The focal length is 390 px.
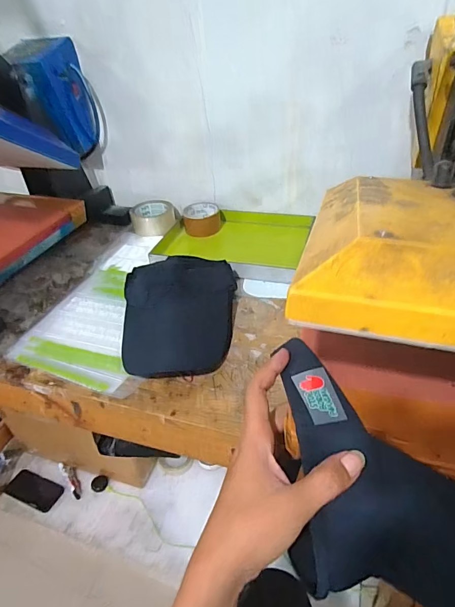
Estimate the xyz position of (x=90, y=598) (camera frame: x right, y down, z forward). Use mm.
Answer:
(-337, 724, 963)

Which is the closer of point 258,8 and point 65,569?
point 258,8

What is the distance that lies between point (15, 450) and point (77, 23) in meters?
1.25

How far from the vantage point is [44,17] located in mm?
755

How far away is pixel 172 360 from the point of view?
1.847ft

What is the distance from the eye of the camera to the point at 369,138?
28.06 inches

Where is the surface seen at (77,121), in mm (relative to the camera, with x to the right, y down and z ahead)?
(-317, -385, 830)

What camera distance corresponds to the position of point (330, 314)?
238 millimetres

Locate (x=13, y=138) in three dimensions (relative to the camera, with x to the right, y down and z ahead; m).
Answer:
(-0.309, -0.239, 0.566)

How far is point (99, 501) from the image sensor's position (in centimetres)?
110.7

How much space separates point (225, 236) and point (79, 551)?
2.927 feet

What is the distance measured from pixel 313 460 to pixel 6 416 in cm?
121.8

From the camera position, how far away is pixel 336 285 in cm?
23.9

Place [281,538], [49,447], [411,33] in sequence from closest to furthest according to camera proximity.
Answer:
1. [281,538]
2. [411,33]
3. [49,447]

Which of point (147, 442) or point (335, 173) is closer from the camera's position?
point (147, 442)

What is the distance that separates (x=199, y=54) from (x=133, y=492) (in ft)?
3.63

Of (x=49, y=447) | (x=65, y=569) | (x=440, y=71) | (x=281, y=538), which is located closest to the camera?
(x=281, y=538)

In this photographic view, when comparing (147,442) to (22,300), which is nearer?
(147,442)

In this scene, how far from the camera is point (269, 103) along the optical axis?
2.409 ft

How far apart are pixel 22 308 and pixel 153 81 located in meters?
0.51

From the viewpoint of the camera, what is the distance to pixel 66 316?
26.78 inches

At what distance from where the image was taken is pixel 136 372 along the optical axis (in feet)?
1.84

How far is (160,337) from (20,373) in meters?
0.21
